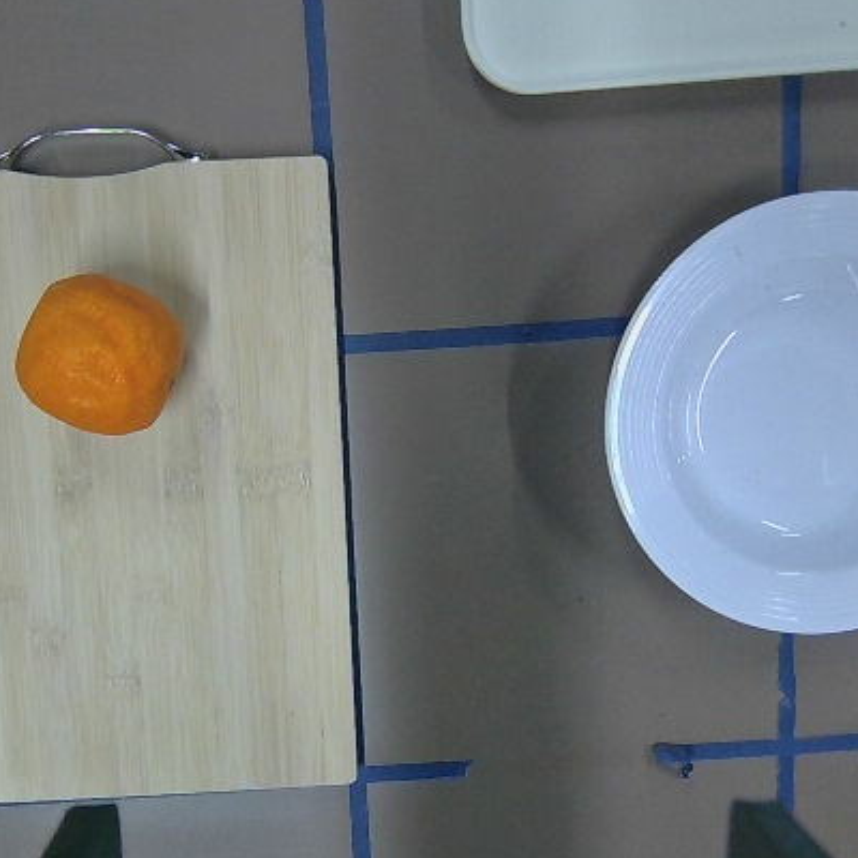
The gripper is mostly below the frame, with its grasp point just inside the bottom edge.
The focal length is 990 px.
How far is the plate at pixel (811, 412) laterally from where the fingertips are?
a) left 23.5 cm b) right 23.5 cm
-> b) right 23.5 cm
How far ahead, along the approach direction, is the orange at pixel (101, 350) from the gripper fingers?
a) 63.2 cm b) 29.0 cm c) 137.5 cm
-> b) 29.0 cm
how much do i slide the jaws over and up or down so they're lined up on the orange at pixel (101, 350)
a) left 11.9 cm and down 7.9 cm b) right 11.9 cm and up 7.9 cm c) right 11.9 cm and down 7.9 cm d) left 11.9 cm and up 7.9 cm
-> d) left 11.9 cm and up 7.9 cm
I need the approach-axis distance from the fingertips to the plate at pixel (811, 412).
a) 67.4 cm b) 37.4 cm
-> b) 37.4 cm
